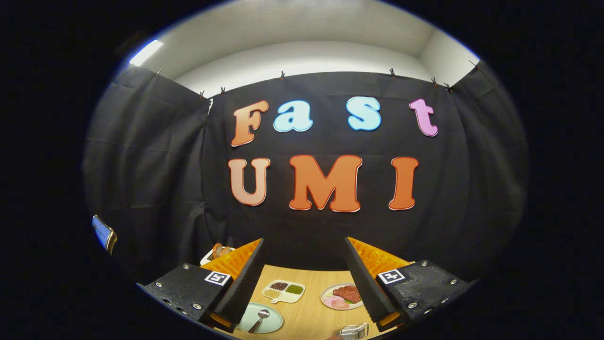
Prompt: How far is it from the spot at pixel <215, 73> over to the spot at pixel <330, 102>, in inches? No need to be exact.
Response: about 57 in

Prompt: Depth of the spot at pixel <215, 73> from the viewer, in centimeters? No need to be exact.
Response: about 111 cm

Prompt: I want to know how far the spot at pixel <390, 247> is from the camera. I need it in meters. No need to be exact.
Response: about 0.68 m

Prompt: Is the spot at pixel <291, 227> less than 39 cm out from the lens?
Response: no

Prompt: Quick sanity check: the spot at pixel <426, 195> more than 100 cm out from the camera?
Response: no

